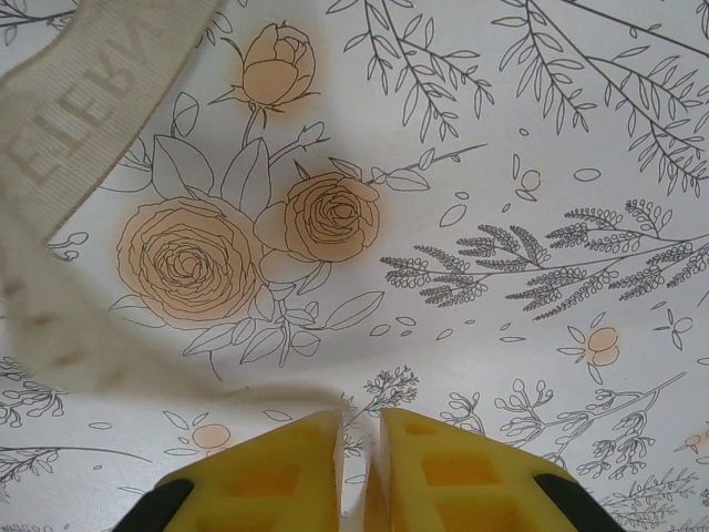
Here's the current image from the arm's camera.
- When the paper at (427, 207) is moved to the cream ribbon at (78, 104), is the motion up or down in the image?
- up
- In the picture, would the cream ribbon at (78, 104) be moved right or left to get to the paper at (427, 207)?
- right
